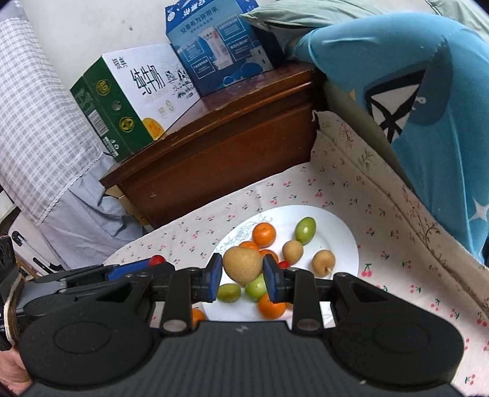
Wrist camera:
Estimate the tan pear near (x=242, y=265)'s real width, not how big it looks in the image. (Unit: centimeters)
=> About 2.6 centimeters.
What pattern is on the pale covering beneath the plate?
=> It has a print of small, scattered reddish flowers.
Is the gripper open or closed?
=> It looks open.
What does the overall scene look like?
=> A white plate of assorted fruit sits on a pale surface covered with a small floral print, with black gripper parts in the foreground. Behind the plate are a dark brown wooden piece and a couple of boxes, one green and white and one blue. Blue printed fabric is on the right, and a checked cloth hangs on the left.
